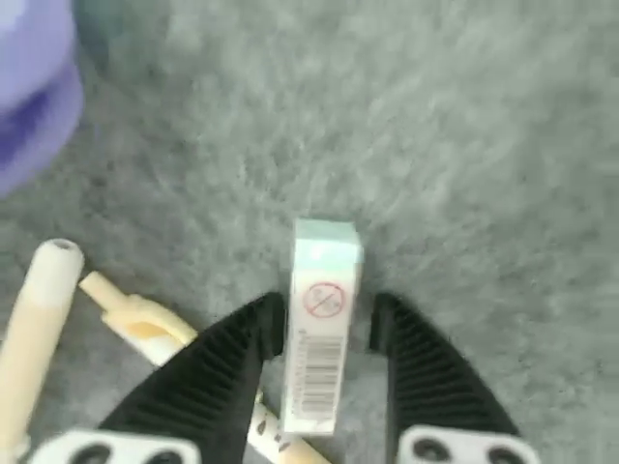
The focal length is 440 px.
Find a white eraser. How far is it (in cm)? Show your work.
Location: (321, 378)
Edges: (288, 326), (348, 330)
Span in pixels = sqrt((348 - 288)^2 + (330 - 326)^2) = 60 px
Actual span: about 1.5 cm
Distance from the camera = focal length * actual span / span in pixels = 440 * 1.5 / 60 = 11.0 cm
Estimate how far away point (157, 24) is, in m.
0.095
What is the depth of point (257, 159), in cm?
10.6
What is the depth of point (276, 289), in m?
0.120
